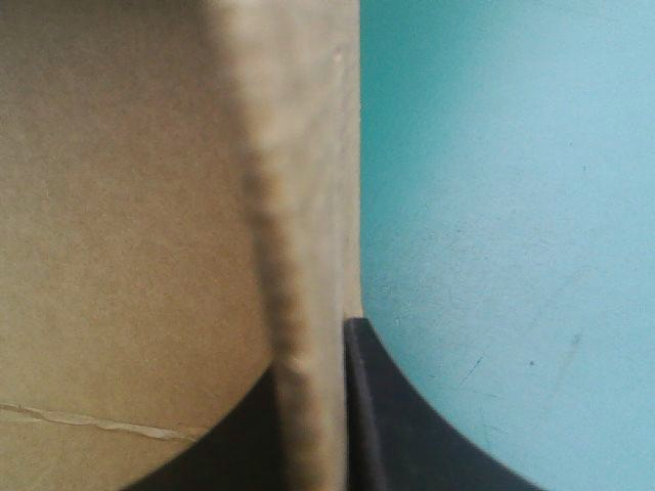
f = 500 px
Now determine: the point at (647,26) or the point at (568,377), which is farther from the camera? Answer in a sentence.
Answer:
Of the point at (647,26) and the point at (568,377), the camera is farther from the point at (647,26).
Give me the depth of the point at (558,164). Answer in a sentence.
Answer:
The point at (558,164) sits 43.2 cm from the camera.
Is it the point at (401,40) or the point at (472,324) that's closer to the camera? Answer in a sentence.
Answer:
In this photo, of the point at (401,40) and the point at (472,324), the one closer to the camera is the point at (472,324).
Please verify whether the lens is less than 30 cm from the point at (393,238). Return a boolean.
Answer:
false
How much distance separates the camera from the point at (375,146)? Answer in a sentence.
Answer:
In this image, the depth of the point at (375,146) is roughly 47.7 cm.
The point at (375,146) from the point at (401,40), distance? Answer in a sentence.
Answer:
The point at (375,146) and the point at (401,40) are 12.6 cm apart.
